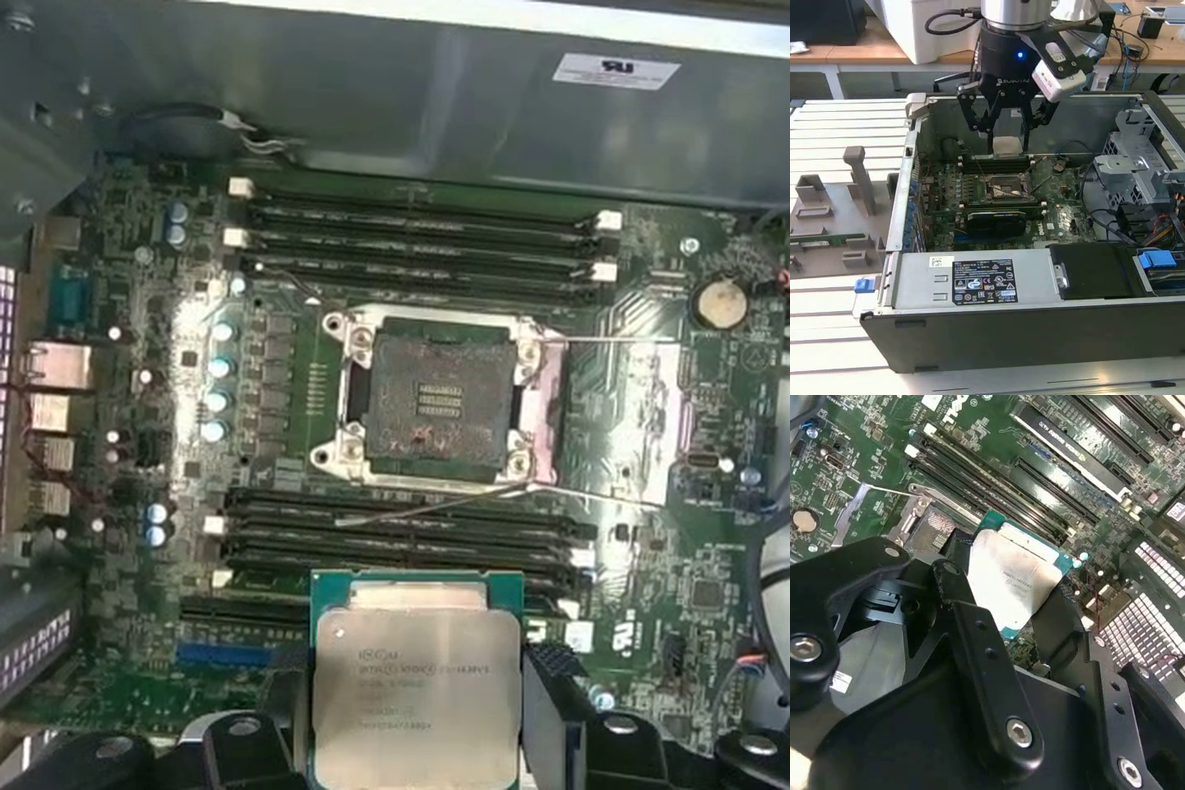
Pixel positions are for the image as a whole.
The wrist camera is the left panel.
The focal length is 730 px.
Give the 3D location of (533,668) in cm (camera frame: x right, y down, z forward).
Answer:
(2.7, 5.3, 14.0)

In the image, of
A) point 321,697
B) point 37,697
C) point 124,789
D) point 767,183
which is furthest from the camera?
point 767,183

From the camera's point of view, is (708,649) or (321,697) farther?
(708,649)

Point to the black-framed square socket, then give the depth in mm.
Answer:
(437, 402), 303 mm

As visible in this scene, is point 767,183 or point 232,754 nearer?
point 232,754

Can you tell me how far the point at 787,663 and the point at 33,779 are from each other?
1.084 ft

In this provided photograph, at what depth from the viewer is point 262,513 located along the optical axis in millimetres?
302

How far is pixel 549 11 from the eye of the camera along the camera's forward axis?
0.510 feet

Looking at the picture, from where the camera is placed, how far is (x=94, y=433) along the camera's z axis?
11.80 inches

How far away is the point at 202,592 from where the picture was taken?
0.302m

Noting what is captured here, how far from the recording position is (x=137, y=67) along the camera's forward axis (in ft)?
0.681

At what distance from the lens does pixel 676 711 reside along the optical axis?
31.1cm

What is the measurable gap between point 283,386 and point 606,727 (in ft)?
0.702

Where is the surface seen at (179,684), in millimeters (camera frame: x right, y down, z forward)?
(-82, 110, 271)

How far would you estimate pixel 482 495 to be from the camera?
305 millimetres

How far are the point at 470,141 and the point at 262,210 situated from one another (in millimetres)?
91

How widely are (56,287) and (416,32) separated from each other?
0.604 feet

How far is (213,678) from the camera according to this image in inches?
11.08

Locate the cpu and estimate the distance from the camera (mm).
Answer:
(416, 692), 150 mm
